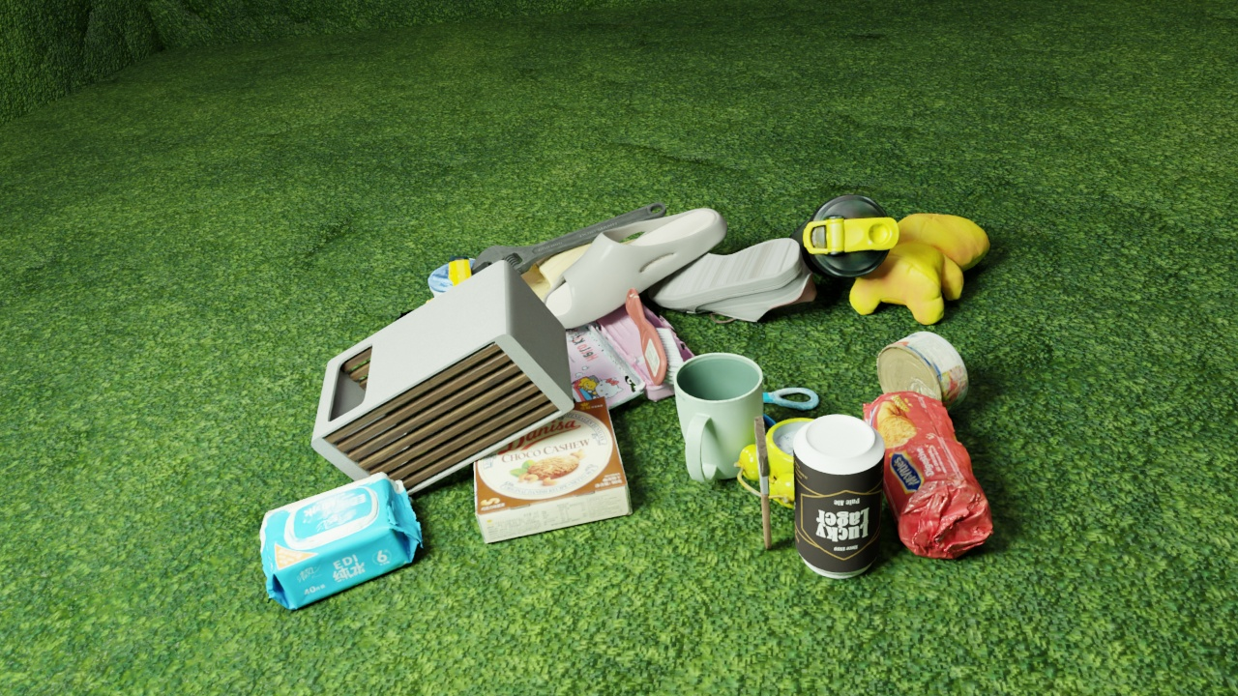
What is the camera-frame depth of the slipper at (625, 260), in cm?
110.9
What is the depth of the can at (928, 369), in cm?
89.3
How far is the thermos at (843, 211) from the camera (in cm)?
107.8
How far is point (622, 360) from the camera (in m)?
1.032
